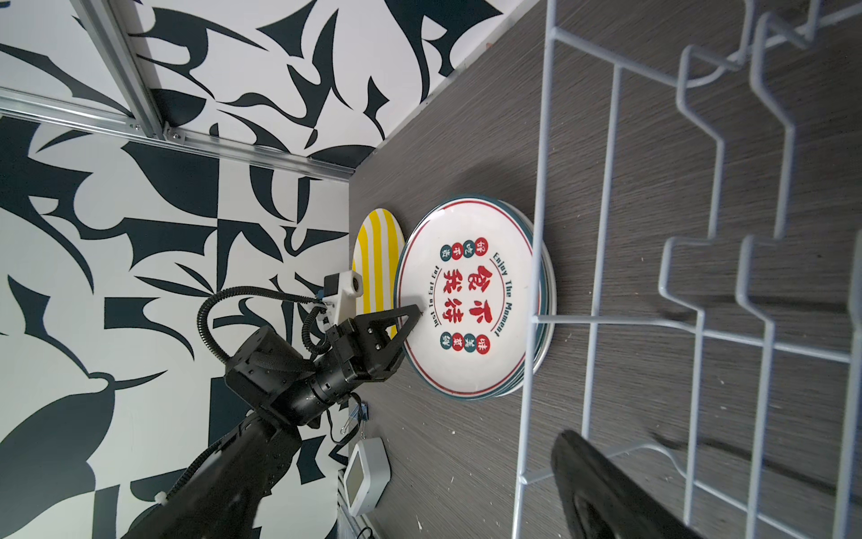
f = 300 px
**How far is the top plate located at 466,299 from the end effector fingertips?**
Something like 9.9 inches.

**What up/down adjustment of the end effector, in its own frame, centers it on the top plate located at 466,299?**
Move the gripper 3.5 inches down.

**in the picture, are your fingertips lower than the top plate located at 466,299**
Yes.

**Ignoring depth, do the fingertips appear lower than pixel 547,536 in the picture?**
No.

